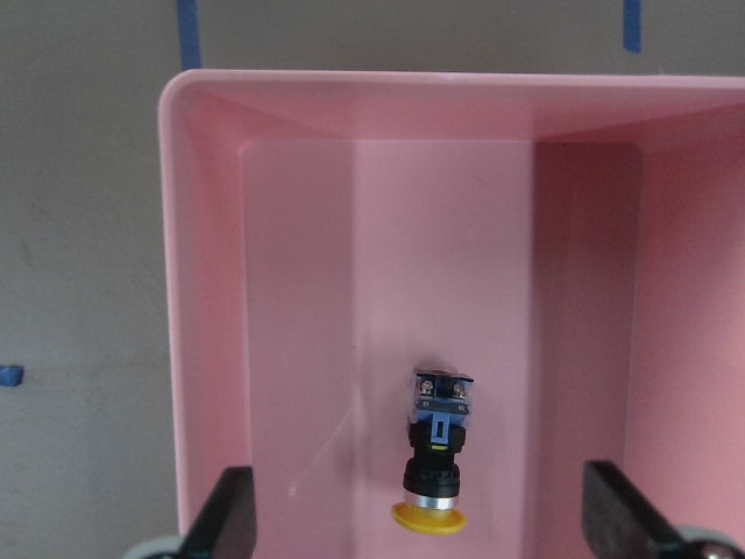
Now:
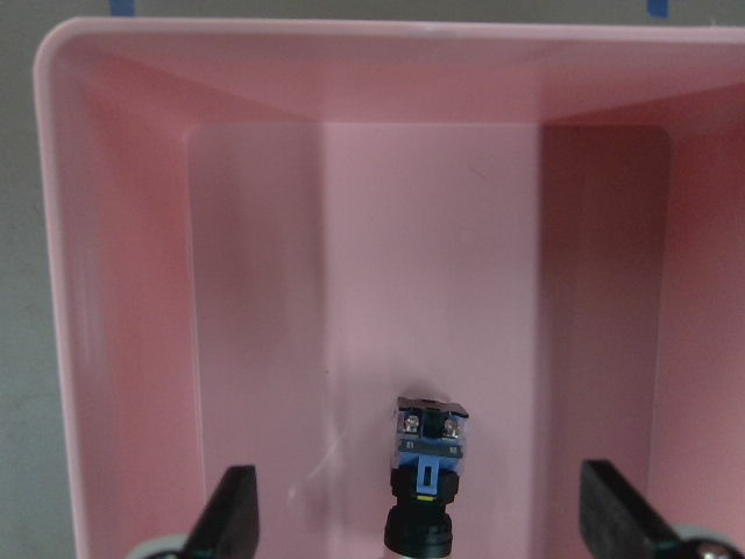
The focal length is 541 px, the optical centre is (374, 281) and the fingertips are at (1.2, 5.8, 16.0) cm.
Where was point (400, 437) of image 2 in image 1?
[417, 398]
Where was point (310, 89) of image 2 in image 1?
[351, 116]
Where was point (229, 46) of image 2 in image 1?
[300, 89]
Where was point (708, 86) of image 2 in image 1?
[668, 115]
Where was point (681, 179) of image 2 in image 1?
[652, 188]
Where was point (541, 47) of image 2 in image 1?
[536, 89]
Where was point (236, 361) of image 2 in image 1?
[279, 338]
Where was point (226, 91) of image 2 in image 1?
[284, 117]
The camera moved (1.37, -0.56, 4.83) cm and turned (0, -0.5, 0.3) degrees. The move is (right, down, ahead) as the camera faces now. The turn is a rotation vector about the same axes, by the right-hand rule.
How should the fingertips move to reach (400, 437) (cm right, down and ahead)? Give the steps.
In image 1: (417, 398)
Lens distortion: small
Without the rotation = (417, 398) rotated by (0, 0.5, -0.3) degrees = (422, 398)
Shift in y = 398 - 437 = -39 px
Pixels from centre = 398 - 281 = 117 px
Depth = (focal length * move down - pixels from centre * move ahead) / shift = (541 * (-0.56) - 117 * 4.83) / (-39) = (-302.96 - 565.11) / (-39) = -868.07 / (-39) = 22.3 cm
Right of the camera = (x - centre x) * depth / focal length = (400 - 374) * 22.3 / 541 = 1.1 cm
Down from the camera = (y - centre y) * depth / focal length = (437 - 281) * 22.3 / 541 = 6.4 cm
Offset = (right, down, depth) - fingertips = (1.1, 6.4, 22.3) - (1.2, 5.8, 16.0) = (-0.1, 0.6, 6.3) cm
Is that point where the fingertips would close? no
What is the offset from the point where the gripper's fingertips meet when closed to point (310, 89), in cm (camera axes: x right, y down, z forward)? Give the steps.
In image 1: (351, 116)
Lens distortion: small
Without the rotation = (351, 116) rotated by (0, 0.5, -0.3) degrees = (355, 116)
Shift in x = 355 - 310 = 45 px
Pixels from centre = 355 - 374 = -19 px
Depth = (focal length * move right - pixels from centre * move ahead) / shift = (541 * 1.37 - (-19) * 4.83) / 45 = (741.17 - (-91.77)) / 45 = 832.94 / 45 = 18.5 cm
Right of the camera = (x - centre x) * depth / focal length = (310 - 374) * 18.5 / 541 = -2.2 cm
Down from the camera = (y - centre y) * depth / focal length = (89 - 281) * 18.5 / 541 = -6.6 cm
Offset = (right, down, depth) - fingertips = (-2.2, -6.6, 18.5) - (1.2, 5.8, 16.0) = (-3.4, -12.4, 2.5) cm
Is that point where the fingertips would close? no
